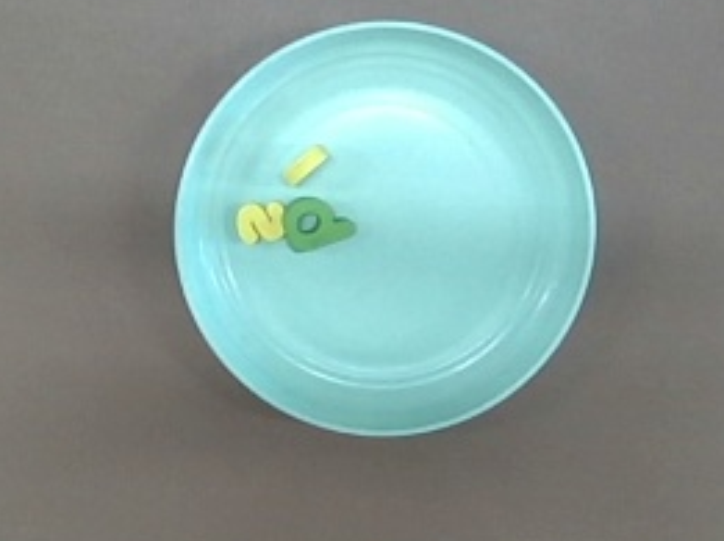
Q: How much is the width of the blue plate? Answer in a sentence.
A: To fit around the blue plate, the fingers should spread 199 millimetres.
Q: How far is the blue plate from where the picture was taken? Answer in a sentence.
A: The image puts the blue plate at a depth of 539 millimetres.
